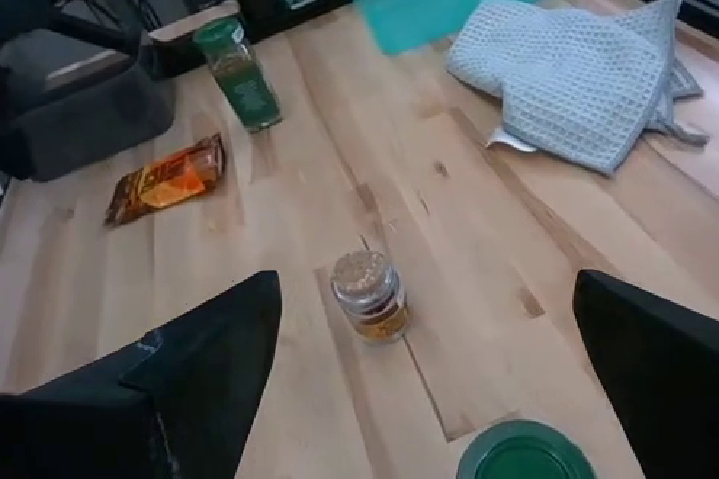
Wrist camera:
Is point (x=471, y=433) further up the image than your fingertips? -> no
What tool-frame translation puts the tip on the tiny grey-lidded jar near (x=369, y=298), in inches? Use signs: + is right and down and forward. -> [-1.0, 3.3, 5.6]
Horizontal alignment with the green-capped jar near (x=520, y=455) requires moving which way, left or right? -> right
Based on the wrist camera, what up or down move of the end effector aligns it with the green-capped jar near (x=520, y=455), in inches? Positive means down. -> 2.8
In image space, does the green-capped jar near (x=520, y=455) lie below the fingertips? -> yes
